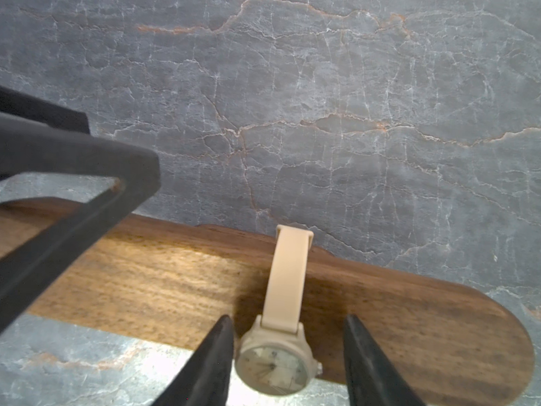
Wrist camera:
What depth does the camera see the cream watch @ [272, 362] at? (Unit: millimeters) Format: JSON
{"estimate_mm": 82}
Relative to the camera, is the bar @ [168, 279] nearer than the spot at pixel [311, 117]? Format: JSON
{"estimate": true}
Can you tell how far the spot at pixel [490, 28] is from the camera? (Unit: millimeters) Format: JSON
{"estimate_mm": 195}
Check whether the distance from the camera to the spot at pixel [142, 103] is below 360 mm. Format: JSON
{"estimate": true}
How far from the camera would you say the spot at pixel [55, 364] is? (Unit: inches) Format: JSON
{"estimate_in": 7.4}
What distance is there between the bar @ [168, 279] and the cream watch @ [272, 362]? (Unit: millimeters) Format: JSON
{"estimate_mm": 53}
